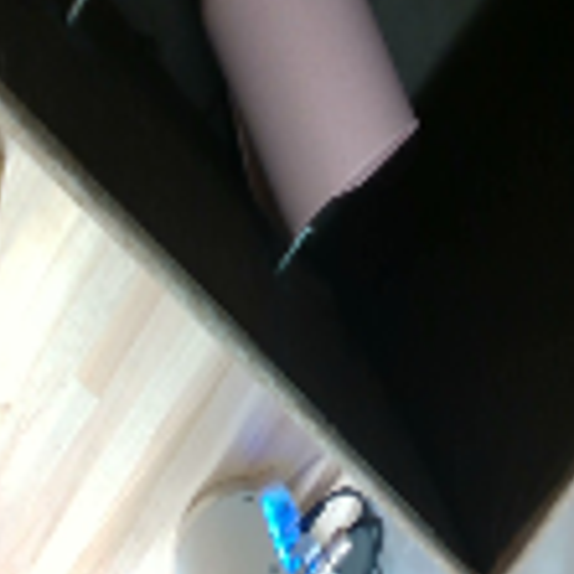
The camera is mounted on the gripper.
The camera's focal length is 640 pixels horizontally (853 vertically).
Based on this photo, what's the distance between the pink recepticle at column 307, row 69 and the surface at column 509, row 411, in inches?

6.6 inches.

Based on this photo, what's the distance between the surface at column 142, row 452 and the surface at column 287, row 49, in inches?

19.8 inches.

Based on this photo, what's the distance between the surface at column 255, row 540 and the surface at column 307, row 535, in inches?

2.8 inches.

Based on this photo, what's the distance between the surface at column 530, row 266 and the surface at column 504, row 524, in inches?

4.3 inches.

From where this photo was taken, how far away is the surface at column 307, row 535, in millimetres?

755 millimetres.

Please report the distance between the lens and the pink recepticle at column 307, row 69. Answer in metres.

0.295 metres.

